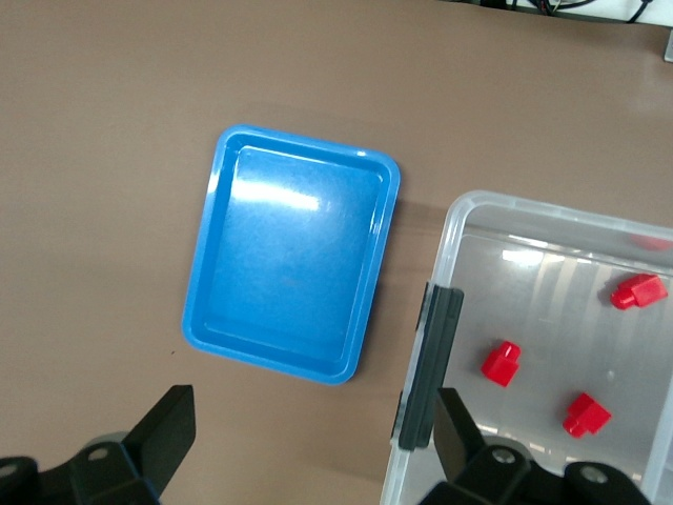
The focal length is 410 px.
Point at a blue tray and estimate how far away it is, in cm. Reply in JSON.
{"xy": [289, 263], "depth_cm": 60.2}
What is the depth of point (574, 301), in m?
0.56
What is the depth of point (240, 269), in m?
0.61
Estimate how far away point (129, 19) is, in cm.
60.6
